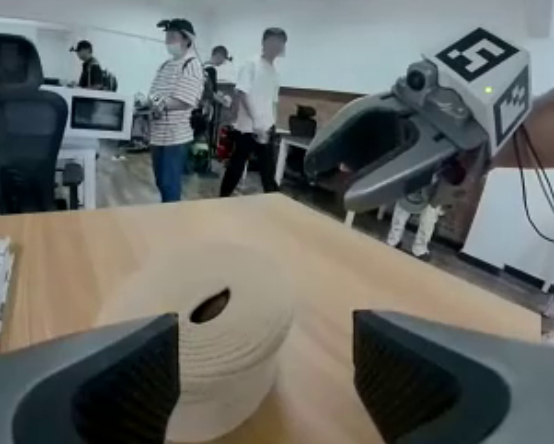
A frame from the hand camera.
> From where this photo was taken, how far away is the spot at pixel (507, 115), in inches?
6.9 inches
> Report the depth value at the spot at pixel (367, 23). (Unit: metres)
2.739 metres
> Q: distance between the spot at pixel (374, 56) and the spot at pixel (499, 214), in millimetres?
2167 millimetres
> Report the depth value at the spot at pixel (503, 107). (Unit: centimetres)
16.7 centimetres
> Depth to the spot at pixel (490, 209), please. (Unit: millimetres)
2284 millimetres
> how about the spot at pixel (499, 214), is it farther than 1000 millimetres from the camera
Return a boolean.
true
